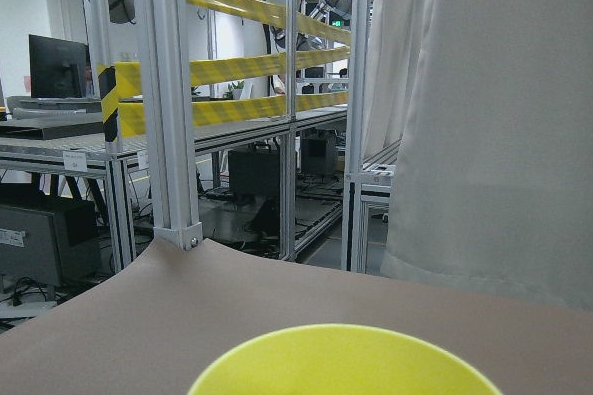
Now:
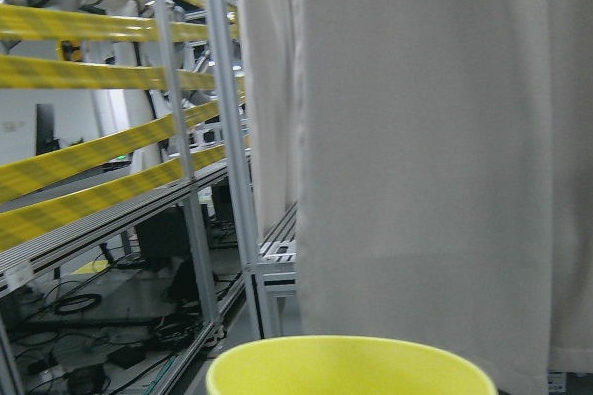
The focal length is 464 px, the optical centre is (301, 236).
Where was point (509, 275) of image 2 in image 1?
out of view
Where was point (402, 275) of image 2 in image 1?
[492, 204]
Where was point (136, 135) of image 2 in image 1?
[253, 64]
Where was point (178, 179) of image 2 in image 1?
[281, 115]
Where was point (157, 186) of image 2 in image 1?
[262, 117]
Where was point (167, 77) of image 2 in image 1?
[287, 16]
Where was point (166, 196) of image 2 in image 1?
[268, 127]
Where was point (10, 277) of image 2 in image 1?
[140, 158]
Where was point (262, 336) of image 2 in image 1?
[348, 242]
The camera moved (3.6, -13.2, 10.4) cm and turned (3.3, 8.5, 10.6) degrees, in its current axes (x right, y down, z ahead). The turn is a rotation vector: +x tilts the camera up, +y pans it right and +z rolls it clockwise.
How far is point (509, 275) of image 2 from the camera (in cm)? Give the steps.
Same point in image 1: out of view, so can't triangulate
Depth ≈ 74.7 cm
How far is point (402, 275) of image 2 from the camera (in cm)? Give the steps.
Same point in image 1: (492, 204)
Lens distortion: small
With the camera's turn undone = (492, 204) rotated by (-3.3, -8.5, -10.6) degrees = (409, 205)
Shift in y = 205 - 275 = -70 px
Pixels from centre = 205 - 236 = -31 px
Depth = (focal length · move down - pixels from centre · move ahead) / shift = (464 · (-13.2) - (-31) · 10.4) / (-70) = (-6124.8 - (-322.4)) / (-70) = -5802.4 / (-70) = 82.9 cm
